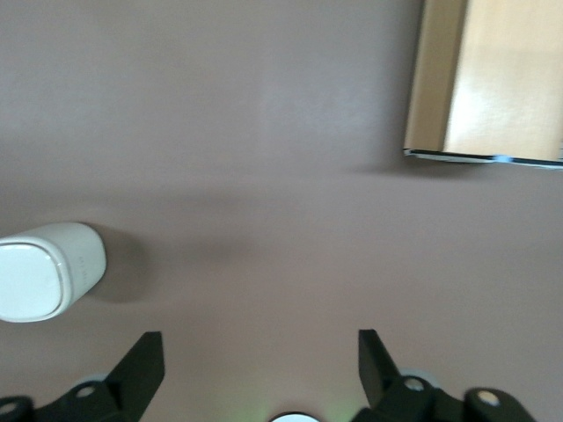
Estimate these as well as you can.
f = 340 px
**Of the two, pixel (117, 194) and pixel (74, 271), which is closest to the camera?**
Pixel (74, 271)

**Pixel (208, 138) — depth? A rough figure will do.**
Around 59 centimetres

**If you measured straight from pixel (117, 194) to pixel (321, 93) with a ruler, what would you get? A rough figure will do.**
Around 40 centimetres

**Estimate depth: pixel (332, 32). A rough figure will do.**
Around 56 centimetres

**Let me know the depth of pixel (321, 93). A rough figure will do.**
Around 57 centimetres

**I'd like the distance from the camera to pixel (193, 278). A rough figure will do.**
Around 63 centimetres

